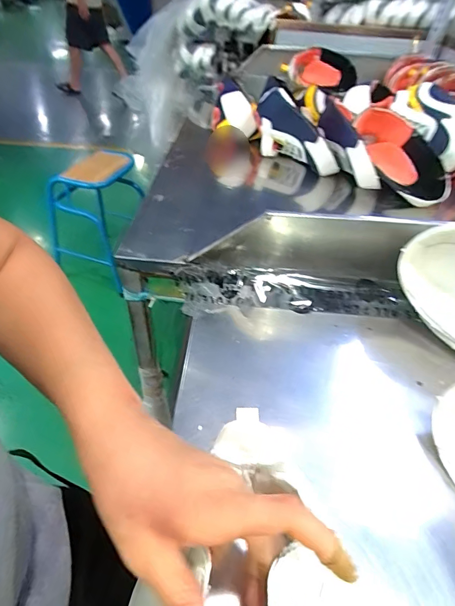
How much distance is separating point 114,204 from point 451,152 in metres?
1.61

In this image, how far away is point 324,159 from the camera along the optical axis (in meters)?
0.75

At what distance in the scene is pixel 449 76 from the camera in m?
1.00

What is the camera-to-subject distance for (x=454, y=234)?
40.7 centimetres

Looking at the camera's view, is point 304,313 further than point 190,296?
No

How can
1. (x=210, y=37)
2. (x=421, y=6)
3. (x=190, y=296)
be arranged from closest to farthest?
(x=190, y=296)
(x=421, y=6)
(x=210, y=37)

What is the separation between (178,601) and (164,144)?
2.04m

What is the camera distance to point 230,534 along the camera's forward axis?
18.8 centimetres

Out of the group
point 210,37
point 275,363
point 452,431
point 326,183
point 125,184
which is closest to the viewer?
point 452,431

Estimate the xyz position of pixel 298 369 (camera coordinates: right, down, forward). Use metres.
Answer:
(0.080, 0.075, 0.413)

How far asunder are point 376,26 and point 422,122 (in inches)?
38.05

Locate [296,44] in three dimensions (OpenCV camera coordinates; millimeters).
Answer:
(263, -984, 1390)

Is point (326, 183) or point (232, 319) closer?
point (232, 319)

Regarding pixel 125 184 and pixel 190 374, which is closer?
pixel 190 374

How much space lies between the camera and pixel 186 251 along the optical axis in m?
0.54

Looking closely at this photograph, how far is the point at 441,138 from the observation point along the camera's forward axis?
0.71 metres

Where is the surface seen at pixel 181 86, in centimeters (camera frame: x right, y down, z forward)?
(-22.1, -104.7, 177.3)

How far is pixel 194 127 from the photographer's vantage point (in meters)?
1.80

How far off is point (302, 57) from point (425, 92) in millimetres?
746

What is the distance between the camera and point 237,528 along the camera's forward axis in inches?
7.40

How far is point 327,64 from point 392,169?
2.921ft

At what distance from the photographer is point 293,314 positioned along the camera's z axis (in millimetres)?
472

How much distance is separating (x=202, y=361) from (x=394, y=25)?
1.56 meters
